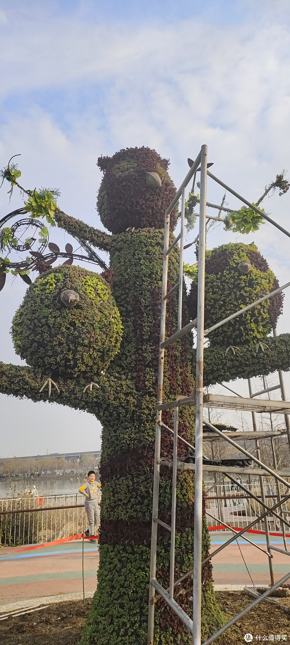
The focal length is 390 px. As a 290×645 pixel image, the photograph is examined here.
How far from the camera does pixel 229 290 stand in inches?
196

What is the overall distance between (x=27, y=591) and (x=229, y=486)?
13.0m

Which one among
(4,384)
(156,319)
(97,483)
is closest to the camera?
(4,384)

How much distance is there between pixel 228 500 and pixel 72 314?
16149 millimetres

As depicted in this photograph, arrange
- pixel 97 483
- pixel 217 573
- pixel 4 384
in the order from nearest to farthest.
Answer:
pixel 4 384 < pixel 217 573 < pixel 97 483

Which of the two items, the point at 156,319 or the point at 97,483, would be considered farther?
the point at 97,483

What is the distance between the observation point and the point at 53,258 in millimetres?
5160

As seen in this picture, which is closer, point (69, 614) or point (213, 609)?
point (213, 609)

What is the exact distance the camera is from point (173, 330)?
190 inches

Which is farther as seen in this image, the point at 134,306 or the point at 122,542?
the point at 134,306

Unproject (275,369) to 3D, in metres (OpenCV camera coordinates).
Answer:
(1.67, 0.59, 4.93)

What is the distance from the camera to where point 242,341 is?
16.1 ft

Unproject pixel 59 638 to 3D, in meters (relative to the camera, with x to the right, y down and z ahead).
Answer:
(-0.93, 3.45, 4.23)

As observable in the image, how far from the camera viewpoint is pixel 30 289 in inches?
179

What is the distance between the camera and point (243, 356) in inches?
190

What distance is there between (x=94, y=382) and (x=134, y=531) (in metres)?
1.61

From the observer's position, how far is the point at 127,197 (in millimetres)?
5367

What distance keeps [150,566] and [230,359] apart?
7.95 feet

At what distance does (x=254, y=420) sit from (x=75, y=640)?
349 centimetres

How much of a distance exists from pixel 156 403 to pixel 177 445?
1.06 metres

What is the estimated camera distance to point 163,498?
4020 mm

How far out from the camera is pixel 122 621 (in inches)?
146

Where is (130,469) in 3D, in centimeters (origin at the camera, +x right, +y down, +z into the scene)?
(-16, 160, 422)
